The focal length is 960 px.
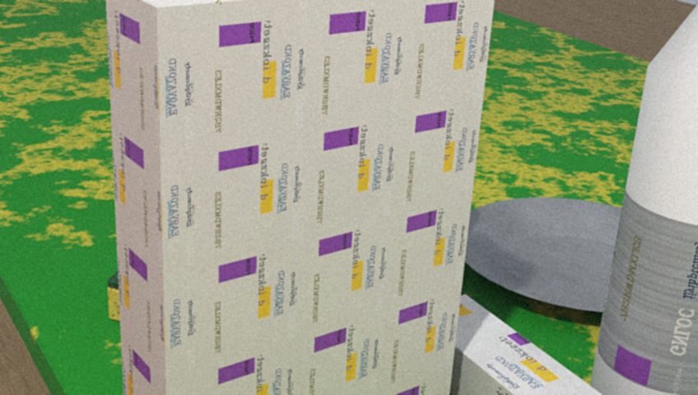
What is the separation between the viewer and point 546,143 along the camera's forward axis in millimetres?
1145

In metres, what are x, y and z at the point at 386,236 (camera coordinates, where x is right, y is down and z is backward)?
(0.021, 0.022, -0.538)

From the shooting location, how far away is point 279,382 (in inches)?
20.84

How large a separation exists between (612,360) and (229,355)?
263 millimetres

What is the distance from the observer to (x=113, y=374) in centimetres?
65.6

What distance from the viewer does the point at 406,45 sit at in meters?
0.50

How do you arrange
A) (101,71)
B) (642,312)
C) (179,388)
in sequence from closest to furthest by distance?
1. (179,388)
2. (642,312)
3. (101,71)

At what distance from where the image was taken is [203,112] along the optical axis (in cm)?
44.0

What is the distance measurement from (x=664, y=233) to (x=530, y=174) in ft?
1.59

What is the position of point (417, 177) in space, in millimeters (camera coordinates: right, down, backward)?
(38, -11, -536)

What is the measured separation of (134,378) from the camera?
519 mm

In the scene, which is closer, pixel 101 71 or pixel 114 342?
pixel 114 342

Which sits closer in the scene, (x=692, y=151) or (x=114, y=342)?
(x=692, y=151)

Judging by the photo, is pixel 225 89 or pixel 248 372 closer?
pixel 225 89

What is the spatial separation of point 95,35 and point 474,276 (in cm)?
90.1

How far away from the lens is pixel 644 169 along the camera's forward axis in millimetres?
574

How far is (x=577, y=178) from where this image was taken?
104.6 centimetres

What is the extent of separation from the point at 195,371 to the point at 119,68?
157 mm

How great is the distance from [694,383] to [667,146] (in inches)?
6.06

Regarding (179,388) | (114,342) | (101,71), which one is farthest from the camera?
(101,71)

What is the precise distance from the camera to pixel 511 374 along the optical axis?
61.4cm

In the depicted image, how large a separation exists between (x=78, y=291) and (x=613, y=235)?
479 mm

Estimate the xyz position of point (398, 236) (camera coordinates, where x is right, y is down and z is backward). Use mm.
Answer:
(28, 22, -544)
